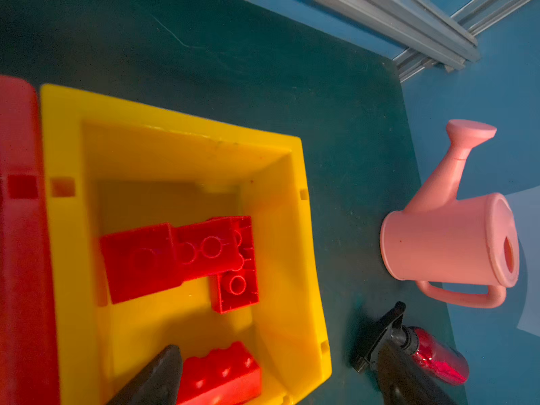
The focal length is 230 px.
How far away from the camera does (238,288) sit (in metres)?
0.157

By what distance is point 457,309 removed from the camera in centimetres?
39.4

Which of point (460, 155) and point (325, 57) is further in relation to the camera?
point (325, 57)

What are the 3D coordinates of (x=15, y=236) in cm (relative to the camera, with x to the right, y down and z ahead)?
(-7.9, 1.0, 7.3)

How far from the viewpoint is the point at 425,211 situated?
0.268 m

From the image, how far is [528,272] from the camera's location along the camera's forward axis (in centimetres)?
33.3

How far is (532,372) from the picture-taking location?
0.335m

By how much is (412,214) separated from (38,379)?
1.092 ft

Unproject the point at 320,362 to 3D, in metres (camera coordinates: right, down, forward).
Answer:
(0.029, 0.086, 0.125)

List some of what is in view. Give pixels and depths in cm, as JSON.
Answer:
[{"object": "yellow container", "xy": [62, 140], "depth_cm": 8.4}]

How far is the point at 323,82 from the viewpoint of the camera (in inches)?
11.47

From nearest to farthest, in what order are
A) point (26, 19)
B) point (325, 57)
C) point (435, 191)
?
point (26, 19) < point (435, 191) < point (325, 57)

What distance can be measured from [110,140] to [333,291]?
0.234m

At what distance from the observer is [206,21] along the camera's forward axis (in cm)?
21.4

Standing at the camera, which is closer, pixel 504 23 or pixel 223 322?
pixel 223 322

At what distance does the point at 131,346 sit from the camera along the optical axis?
0.463ft

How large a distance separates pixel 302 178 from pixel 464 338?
1.590 ft

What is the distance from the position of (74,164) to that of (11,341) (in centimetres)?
5.4
